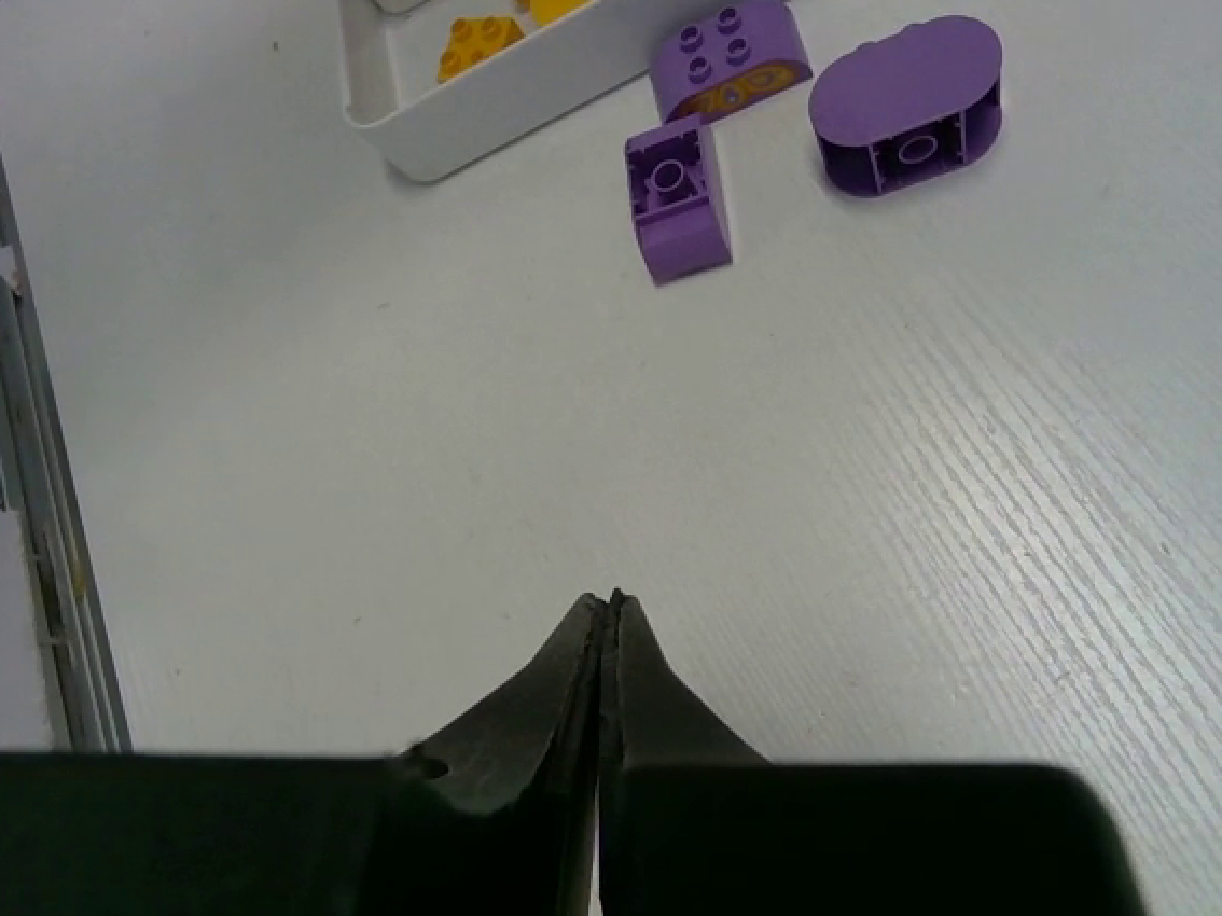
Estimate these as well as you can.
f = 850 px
Prompt: To drag the purple oval lego at pixel (908,104) toward the centre of the photo, which way should it be pulled, right or left?
(a) left (b) right
Response: (a) left

Prompt: For someone behind the camera facing the same way, is the purple oval lego at pixel (908,104) on their right-hand side?
(a) no (b) yes
Response: (b) yes

